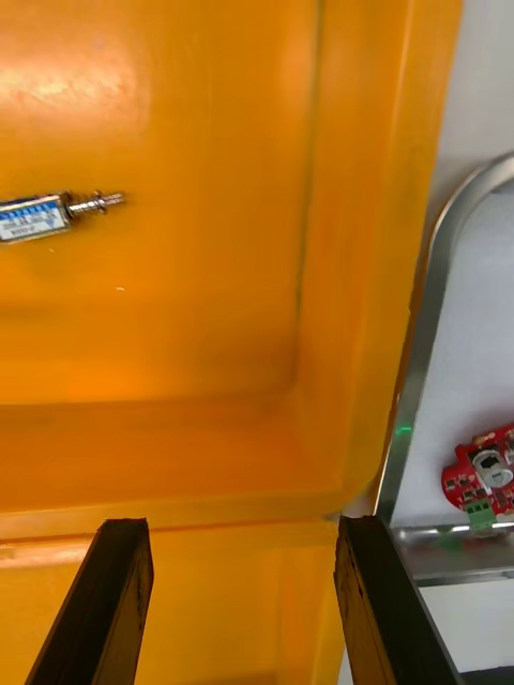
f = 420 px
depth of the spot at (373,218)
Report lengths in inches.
5.1 in
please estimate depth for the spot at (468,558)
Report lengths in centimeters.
27.3 cm
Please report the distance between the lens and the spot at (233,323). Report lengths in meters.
0.207 m
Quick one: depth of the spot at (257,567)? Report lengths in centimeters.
28.1 cm
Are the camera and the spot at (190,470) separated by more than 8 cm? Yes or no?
Yes
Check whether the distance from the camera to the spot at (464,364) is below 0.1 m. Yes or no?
No
